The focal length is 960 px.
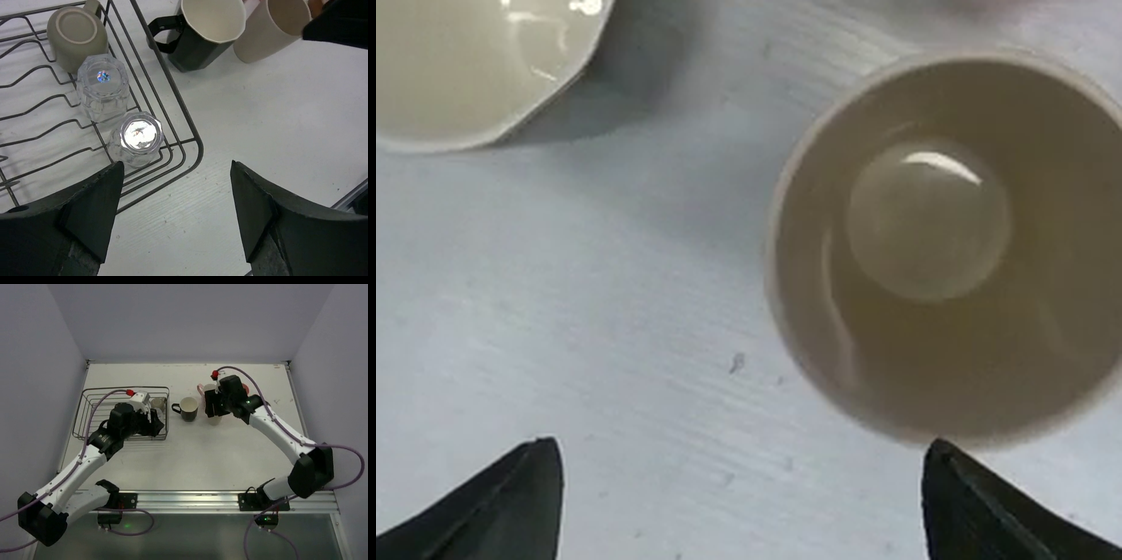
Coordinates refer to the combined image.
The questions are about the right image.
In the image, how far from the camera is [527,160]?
29.7 centimetres

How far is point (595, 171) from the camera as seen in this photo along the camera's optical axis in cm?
29.5

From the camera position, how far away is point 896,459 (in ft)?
0.974

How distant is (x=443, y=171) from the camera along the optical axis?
301mm

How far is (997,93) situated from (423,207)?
0.616 ft

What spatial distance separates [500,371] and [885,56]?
156 mm

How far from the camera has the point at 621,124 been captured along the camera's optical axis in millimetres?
292

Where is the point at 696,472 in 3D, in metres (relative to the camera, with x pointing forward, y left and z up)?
(0.304, 0.017, -0.061)

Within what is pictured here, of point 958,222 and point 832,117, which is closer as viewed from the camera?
point 832,117

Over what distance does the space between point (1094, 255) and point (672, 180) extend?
0.132m

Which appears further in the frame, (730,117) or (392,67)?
(730,117)

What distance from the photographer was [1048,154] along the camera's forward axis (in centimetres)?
21.6

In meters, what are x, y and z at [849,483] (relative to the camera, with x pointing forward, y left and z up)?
(0.300, -0.032, -0.064)

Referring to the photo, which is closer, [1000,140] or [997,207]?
[1000,140]

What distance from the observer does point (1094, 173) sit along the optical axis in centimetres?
20.0

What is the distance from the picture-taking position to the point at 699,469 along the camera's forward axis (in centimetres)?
30.4

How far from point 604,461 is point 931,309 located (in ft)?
0.379
